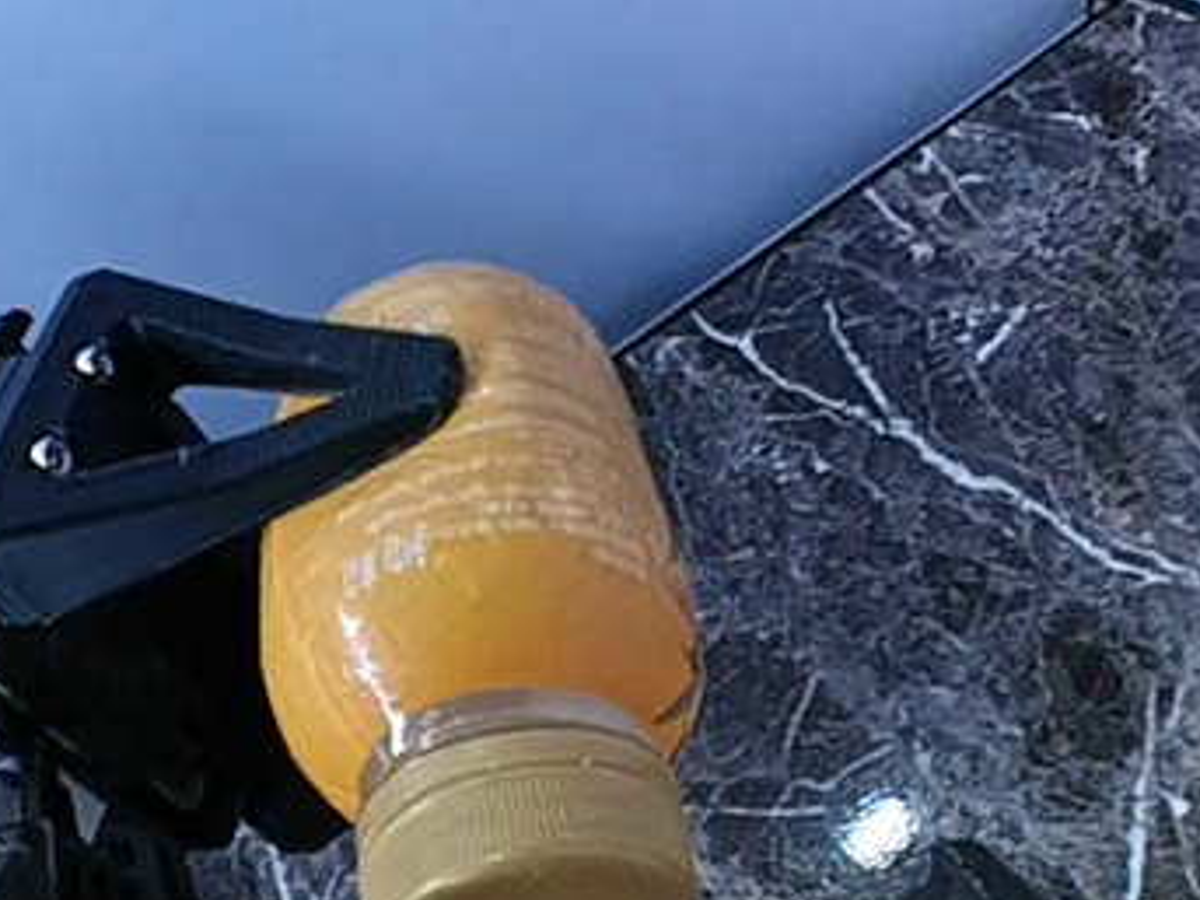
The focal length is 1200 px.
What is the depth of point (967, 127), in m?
0.62
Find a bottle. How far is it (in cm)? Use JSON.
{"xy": [477, 611], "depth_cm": 14.3}
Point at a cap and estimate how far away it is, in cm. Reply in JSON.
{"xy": [523, 856], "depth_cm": 11.6}
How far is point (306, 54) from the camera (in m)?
0.52
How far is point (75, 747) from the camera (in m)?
0.20
